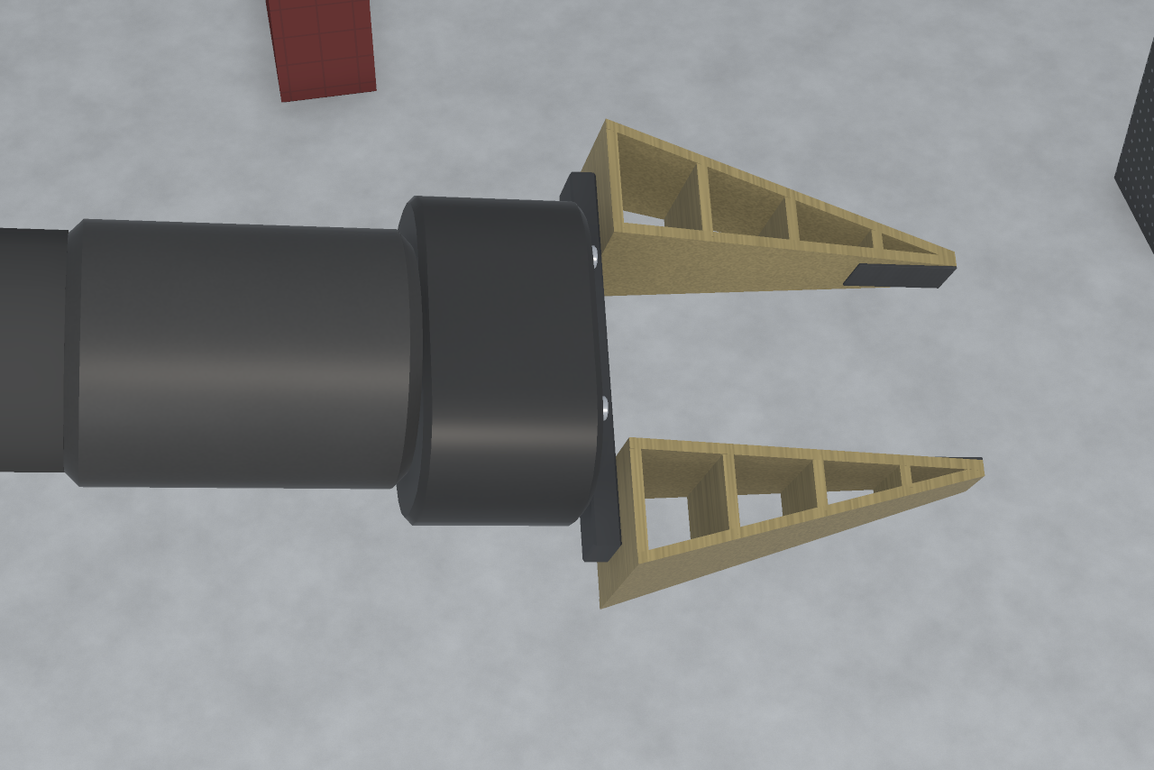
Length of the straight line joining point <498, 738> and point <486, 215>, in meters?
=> 1.31 m.
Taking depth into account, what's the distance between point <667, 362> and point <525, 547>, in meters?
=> 0.25 m.
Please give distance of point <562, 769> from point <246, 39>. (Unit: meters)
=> 0.95 m.
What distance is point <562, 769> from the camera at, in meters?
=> 1.69 m.
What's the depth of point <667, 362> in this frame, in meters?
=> 1.97 m.
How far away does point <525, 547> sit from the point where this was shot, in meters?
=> 1.83 m.
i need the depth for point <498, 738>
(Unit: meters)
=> 1.70 m.
